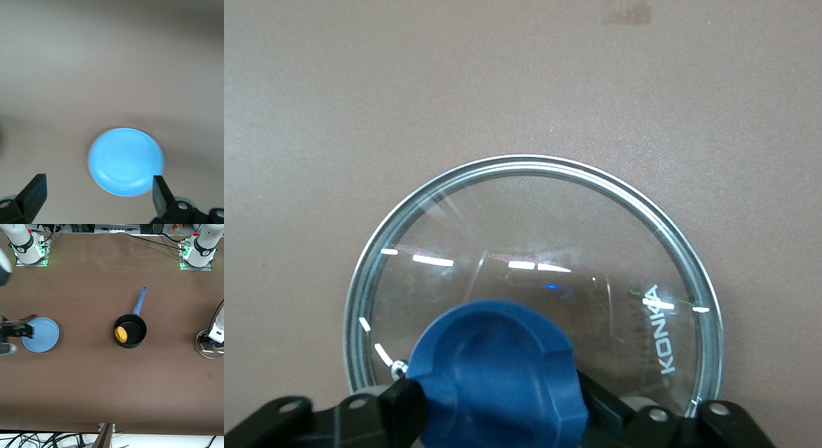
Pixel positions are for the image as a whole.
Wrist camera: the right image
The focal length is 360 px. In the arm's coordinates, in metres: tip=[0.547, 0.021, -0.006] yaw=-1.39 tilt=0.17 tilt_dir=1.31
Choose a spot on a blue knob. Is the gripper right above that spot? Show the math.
Blue knob: pixel (493, 375)
Spot straight below the gripper: (503, 364)
Offset right in the picture ≈ 0.008 m (as if seen from straight overhead; perspective puts the point's pixel left of the landing spot)
Offset up in the picture ≈ 0.015 m (as if seen from straight overhead; perspective puts the point's pixel below the landing spot)
Picture right, in the arm's axes = (cos(yaw), sin(yaw)) = (cos(-1.39), sin(-1.39)) = (0.180, -0.984)
Picture up, in the arm's axes = (-sin(yaw), cos(yaw)) = (0.984, 0.180)
Move = offset right × picture right + offset up × picture up = 0.008 × (0.180, -0.984) + 0.015 × (0.984, 0.180) = (0.016, -0.005) m
Goal = tip + move = (0.547, 0.021) + (0.016, -0.005) = (0.563, 0.016) m
Length of the move = √(0.016² + (-0.005)²) = 0.017 m
Lined up (within 0.02 m)? 0.017 < 0.02, so yes
